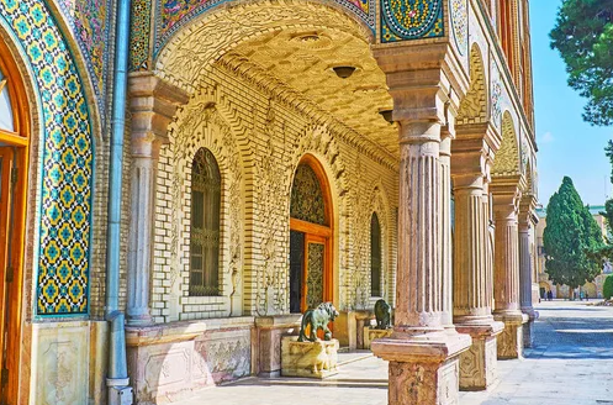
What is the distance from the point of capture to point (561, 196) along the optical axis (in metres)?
65.8

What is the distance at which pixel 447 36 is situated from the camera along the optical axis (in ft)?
23.9

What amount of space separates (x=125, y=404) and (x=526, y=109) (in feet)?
45.9

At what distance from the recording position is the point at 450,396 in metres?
7.67

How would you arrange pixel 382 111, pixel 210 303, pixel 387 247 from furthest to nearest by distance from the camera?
pixel 387 247, pixel 382 111, pixel 210 303

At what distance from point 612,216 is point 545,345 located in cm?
1709

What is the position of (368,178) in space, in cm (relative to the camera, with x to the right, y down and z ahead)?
(138, -54, 1703)

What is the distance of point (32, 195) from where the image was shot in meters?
7.15

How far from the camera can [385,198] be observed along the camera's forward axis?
60.7 feet

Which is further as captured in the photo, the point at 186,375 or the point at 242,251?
the point at 242,251

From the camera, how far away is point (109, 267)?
7969 millimetres

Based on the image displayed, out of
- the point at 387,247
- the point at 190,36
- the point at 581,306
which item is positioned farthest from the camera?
the point at 581,306

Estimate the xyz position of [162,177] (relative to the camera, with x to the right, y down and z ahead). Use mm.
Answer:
(-1753, -307, 9269)

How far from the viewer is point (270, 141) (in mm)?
12083

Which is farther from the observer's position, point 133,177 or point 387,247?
point 387,247

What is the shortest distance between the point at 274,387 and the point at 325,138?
18.6 ft

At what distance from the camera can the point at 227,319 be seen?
10.5 metres

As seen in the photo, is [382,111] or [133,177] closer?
[133,177]

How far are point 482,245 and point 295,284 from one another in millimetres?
3847

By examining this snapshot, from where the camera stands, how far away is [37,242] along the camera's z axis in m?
7.14

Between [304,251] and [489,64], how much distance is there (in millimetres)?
4876

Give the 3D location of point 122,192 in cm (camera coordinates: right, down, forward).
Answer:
(-200, -11, 828)

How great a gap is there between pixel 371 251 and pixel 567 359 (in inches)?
197
